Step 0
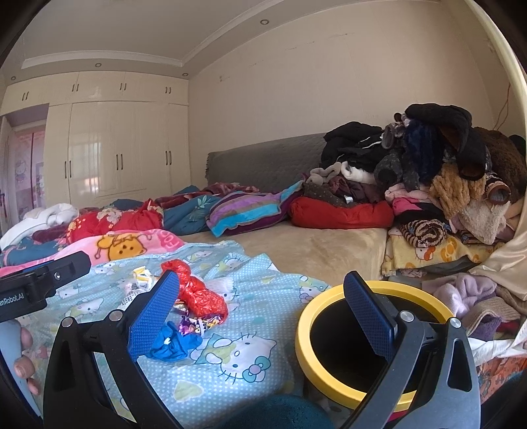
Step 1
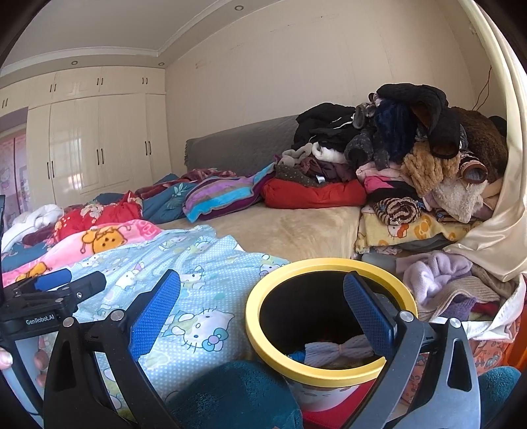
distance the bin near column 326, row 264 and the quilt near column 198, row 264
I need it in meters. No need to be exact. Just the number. 0.31
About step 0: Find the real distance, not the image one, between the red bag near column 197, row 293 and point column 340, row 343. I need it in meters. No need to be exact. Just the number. 0.26
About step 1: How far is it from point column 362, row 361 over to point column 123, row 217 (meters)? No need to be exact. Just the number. 1.07
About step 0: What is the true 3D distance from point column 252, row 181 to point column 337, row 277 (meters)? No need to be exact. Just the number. 1.61
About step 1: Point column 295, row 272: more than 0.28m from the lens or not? Yes
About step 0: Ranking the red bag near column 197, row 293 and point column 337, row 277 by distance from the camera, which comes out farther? point column 337, row 277
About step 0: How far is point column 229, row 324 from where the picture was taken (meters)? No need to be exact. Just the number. 0.31
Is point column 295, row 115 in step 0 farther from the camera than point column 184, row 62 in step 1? No
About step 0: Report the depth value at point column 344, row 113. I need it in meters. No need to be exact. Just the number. 1.54
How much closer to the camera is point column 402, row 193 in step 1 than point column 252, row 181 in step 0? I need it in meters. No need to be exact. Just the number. 1.27
